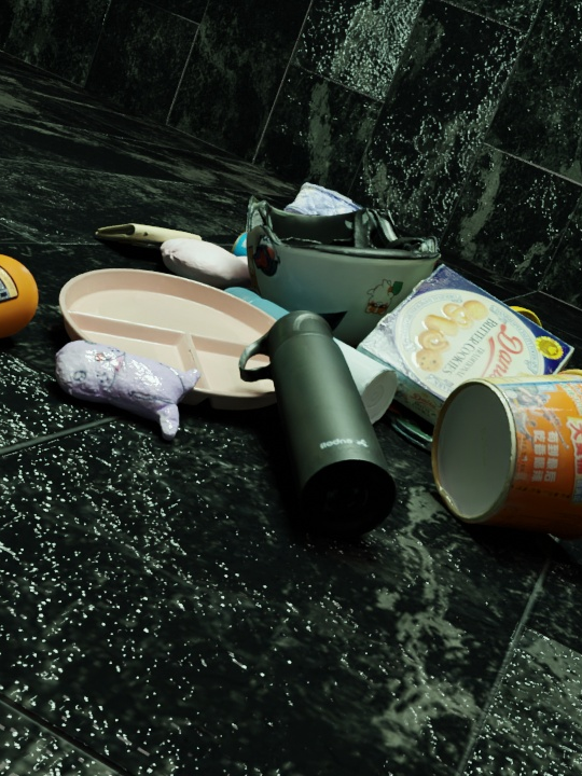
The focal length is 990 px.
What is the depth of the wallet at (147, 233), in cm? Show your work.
Edge pixels: (107, 226), (201, 239)
Real span across the line of sight ~ 12.3 cm
Apparent span = sqrt((201 - 107)**2 + (239 - 226)**2) = 95 px
Depth = focal length * real span / apparent span = 990 * 12.3 / 95 = 128.2 cm
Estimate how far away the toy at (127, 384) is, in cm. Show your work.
Edge pixels: (56, 353), (179, 402)
Real span across the line of sight ~ 10.2 cm
Apparent span = sqrt((179 - 56)**2 + (402 - 353)**2) = 132 px
Depth = focal length * real span / apparent span = 990 * 10.2 / 132 = 76.5 cm
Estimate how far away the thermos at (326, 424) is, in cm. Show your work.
Edge pixels: (275, 321), (366, 533)
Real span across the line of sight ~ 18.1 cm
Apparent span = sqrt((366 - 275)**2 + (533 - 321)**2) = 231 px
Depth = focal length * real span / apparent span = 990 * 18.1 / 231 = 77.6 cm
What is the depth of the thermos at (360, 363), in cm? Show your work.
Edge pixels: (234, 286), (381, 417)
Real span across the line of sight ~ 20.1 cm
Apparent span = sqrt((381 - 234)**2 + (417 - 286)**2) = 197 px
Depth = focal length * real span / apparent span = 990 * 20.1 / 197 = 101.0 cm
